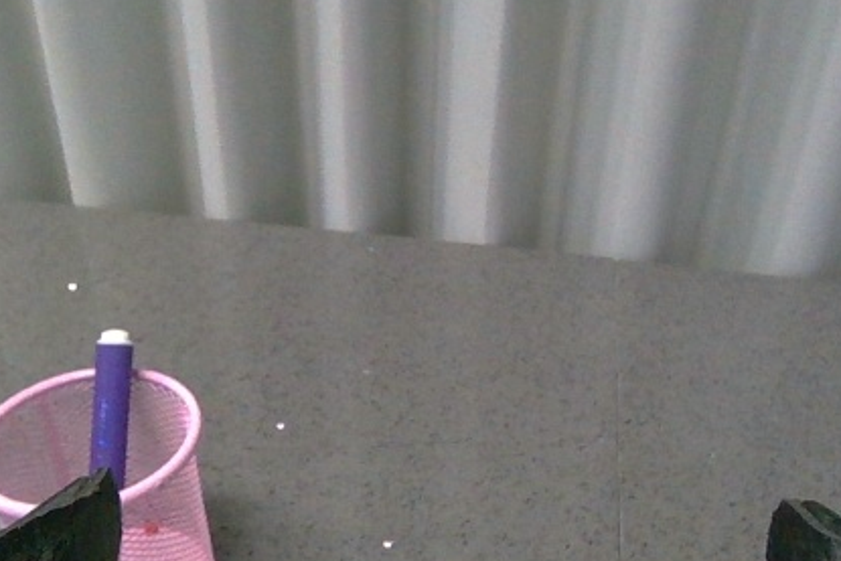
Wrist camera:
Relative to the gripper, the pink cup near (27, 450) is on the left.
For horizontal centring in the image, the purple pen near (112, 365) has to move to the right.
The way the purple pen near (112, 365) must go, vertically in the frame, to land at the pink cup near (27, 450) is down.
